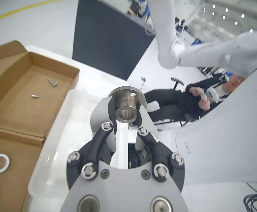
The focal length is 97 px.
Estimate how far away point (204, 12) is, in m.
4.57
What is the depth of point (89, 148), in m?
0.07
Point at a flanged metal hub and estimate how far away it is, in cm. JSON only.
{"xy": [122, 104], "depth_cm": 12.1}
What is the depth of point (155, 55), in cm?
344.2
